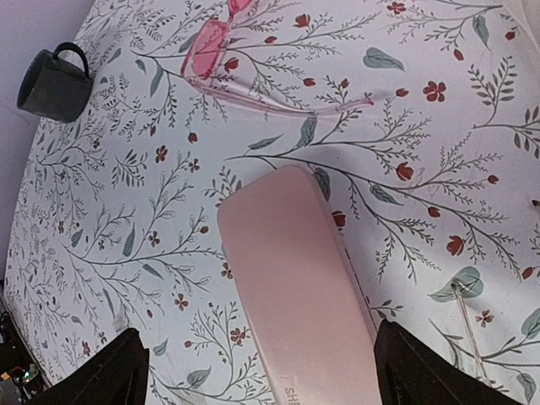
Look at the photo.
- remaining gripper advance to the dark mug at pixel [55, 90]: 28.7 centimetres
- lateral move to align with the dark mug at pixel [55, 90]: Left: 26.5 centimetres
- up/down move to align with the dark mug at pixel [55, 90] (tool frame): Up: 6.9 centimetres
